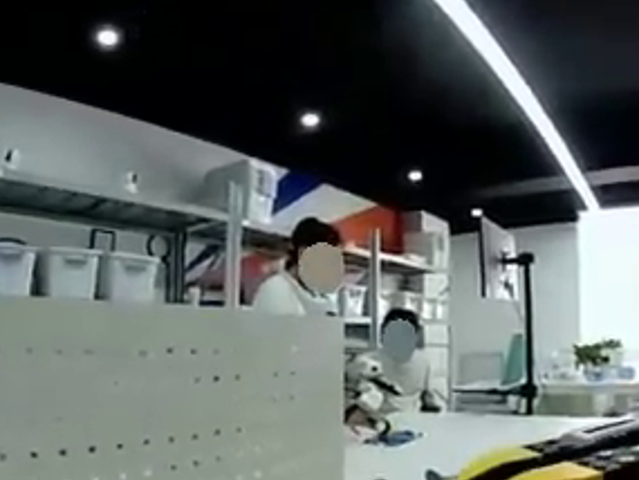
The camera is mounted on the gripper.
### Estimate, in the real 3D scene, the distance from point <187, 180> to point <350, 290>.
5.1 feet

### how far is it point <440, 447> to point <610, 63>
10.1 feet

### I need to know which of point <433, 263> and point <187, 180> is farther from the camera.
Point <433, 263>

